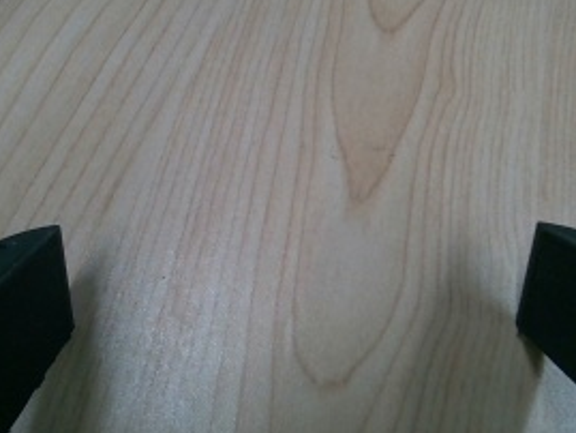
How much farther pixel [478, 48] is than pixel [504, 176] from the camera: 2.3 cm.
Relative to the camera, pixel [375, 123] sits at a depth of 14.8 cm.
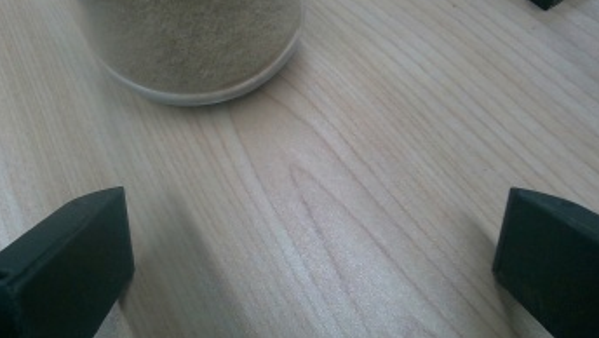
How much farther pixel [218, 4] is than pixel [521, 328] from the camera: 2.1 cm.
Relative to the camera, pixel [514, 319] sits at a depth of 9.4 cm.
